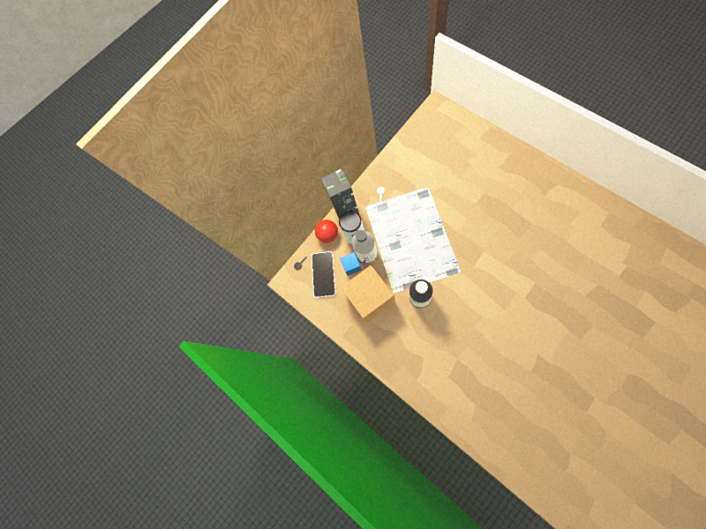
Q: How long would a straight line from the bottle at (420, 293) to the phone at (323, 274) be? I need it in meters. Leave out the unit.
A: 0.33
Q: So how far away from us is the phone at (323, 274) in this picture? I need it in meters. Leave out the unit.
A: 1.23
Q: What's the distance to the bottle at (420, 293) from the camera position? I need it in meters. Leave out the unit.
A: 1.04
